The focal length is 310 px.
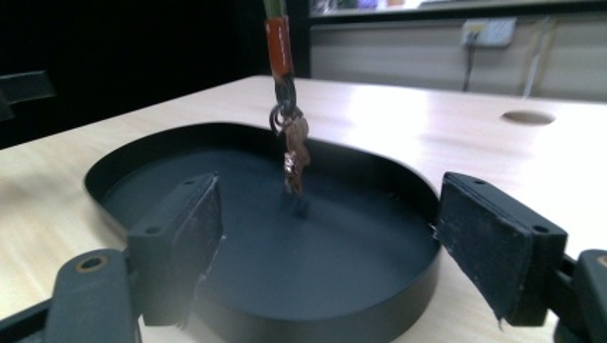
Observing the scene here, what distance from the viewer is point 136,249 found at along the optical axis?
64 millimetres

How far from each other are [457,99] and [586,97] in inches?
41.15

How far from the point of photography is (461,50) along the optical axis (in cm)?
129.3

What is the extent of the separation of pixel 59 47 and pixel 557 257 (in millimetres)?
973

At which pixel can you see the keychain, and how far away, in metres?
[289,135], 0.220 metres

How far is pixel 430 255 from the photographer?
17.9 cm

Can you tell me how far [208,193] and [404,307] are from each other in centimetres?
9.7

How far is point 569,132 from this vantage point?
1.034 feet

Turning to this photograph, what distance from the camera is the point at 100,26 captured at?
78.8 cm

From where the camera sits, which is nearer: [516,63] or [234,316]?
[234,316]

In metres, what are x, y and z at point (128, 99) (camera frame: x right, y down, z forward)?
(-0.492, -0.203, 0.872)

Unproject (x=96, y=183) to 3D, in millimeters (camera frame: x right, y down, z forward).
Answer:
(-177, 11, 265)

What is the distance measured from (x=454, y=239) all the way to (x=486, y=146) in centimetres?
25.7

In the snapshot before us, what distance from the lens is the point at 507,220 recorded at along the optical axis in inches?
2.68

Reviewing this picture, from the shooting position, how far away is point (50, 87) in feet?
0.929

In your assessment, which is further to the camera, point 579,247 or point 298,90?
point 298,90

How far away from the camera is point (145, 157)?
0.322m

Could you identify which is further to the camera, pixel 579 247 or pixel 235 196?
pixel 235 196
